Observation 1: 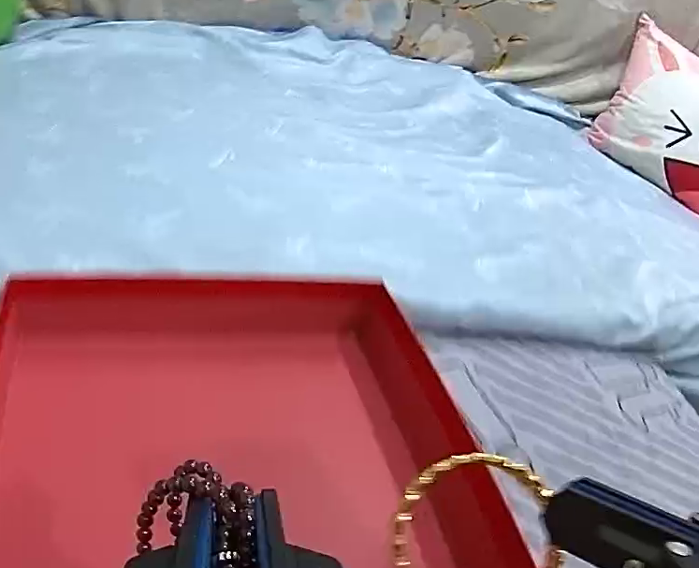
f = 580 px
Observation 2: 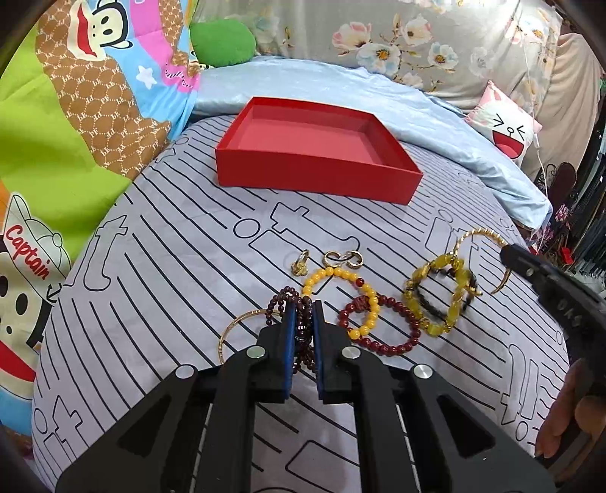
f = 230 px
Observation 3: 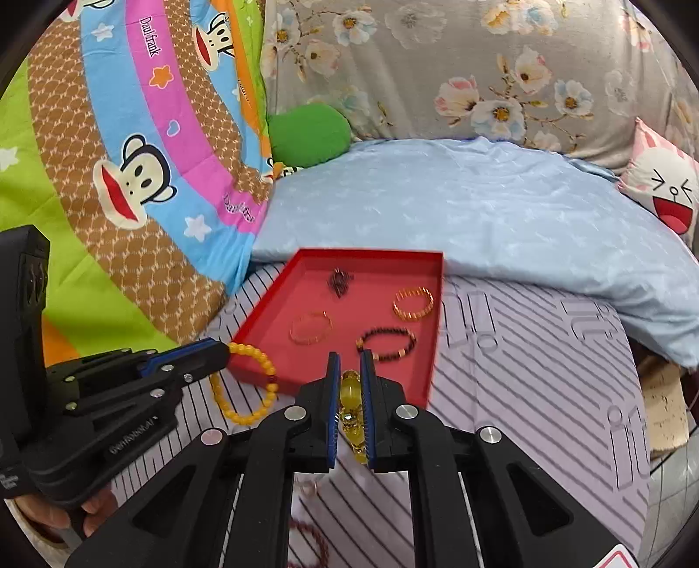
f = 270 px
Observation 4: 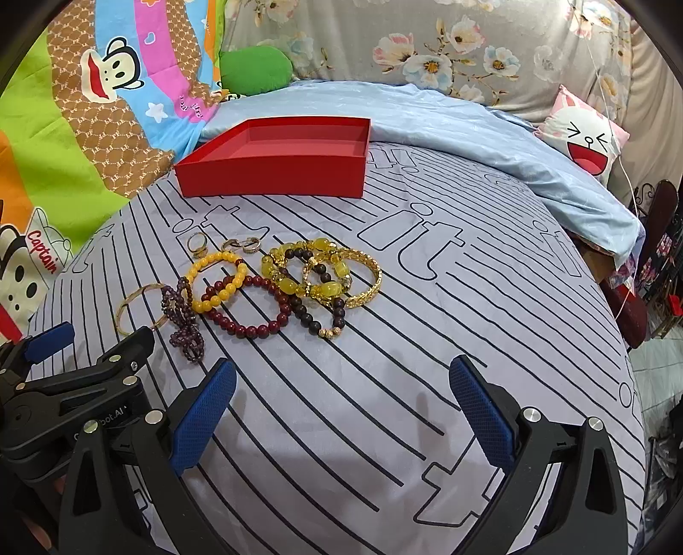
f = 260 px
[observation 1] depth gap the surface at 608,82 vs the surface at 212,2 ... 170 millimeters
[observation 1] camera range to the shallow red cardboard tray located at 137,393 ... 309 millimeters
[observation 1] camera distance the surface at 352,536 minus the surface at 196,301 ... -80 millimeters
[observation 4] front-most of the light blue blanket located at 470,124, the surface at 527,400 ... The surface at 527,400
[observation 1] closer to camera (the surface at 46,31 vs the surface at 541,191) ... The surface at 541,191
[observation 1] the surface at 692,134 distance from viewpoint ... 962 millimeters
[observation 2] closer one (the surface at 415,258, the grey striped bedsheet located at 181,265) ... The grey striped bedsheet located at 181,265
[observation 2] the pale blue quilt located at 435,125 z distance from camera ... 543 millimeters
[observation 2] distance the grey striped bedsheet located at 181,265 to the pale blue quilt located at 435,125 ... 720 millimeters
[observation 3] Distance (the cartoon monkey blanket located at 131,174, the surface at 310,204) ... 430 millimeters
